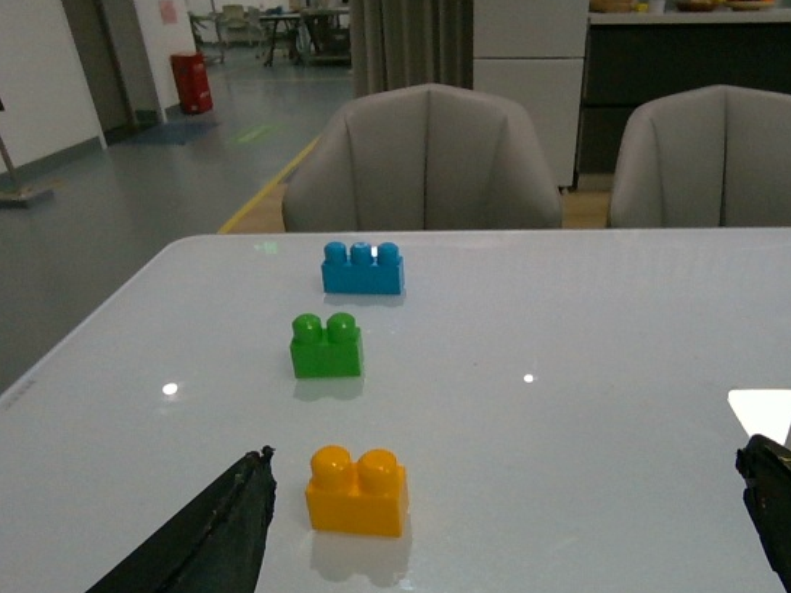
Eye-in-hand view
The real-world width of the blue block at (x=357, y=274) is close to 6.2 cm.
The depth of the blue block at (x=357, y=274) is 69.4 cm.
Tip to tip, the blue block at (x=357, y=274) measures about 9.7 cm.
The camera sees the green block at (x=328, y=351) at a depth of 53.8 cm.
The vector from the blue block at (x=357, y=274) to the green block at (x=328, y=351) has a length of 17.7 cm.
